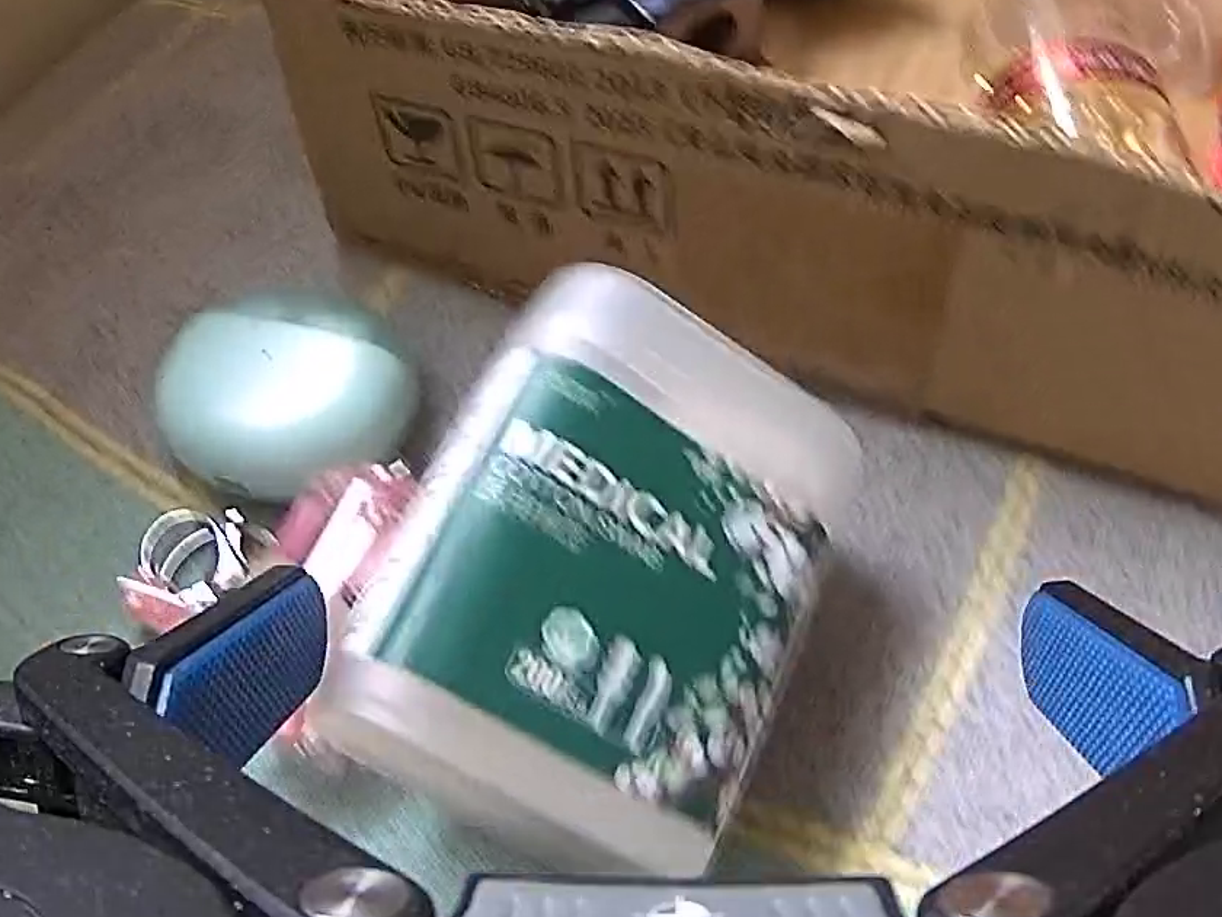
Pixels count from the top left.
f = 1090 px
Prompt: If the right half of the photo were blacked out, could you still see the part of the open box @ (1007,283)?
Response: no

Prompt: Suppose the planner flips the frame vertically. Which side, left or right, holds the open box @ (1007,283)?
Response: right

